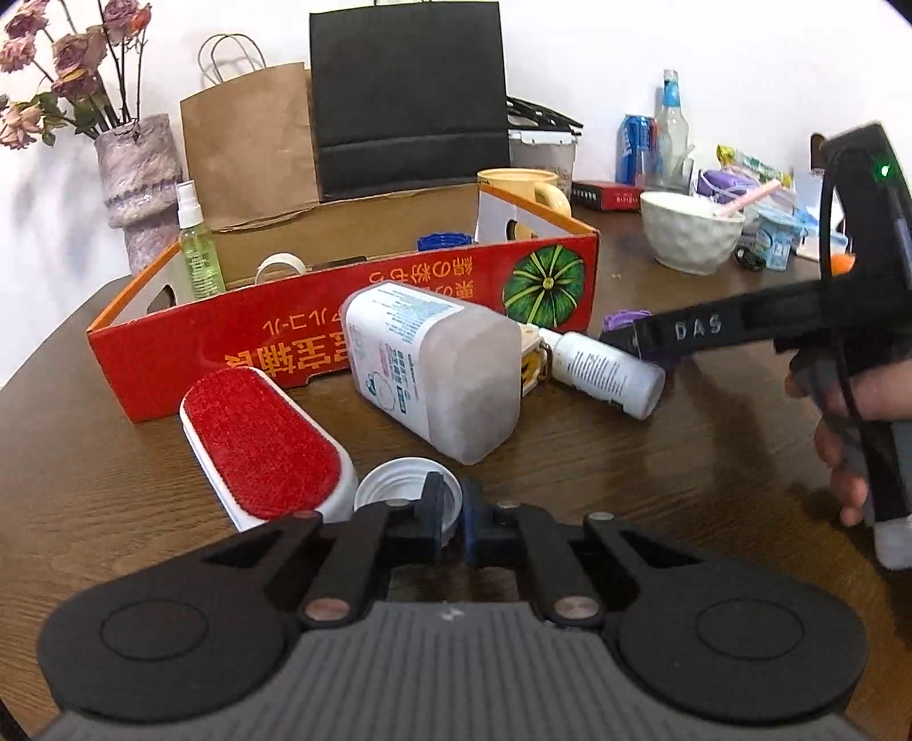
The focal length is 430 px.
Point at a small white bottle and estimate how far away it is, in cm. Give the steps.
Location: (605, 368)
Endpoints: (581, 391), (601, 343)
Size in the image = √((601 - 581)² + (391 - 343)²) = 52 px
Real size ≈ 2.8 cm
Distance = focal length · real size / size in the image = 430 · 2.8 / 52 = 23.2 cm
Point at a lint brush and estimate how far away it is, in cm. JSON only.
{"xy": [263, 442], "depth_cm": 16.9}
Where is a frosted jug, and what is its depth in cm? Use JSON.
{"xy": [439, 365], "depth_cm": 16.8}
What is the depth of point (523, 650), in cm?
5.0
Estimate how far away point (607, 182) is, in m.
0.643
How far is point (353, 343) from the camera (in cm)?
20.7
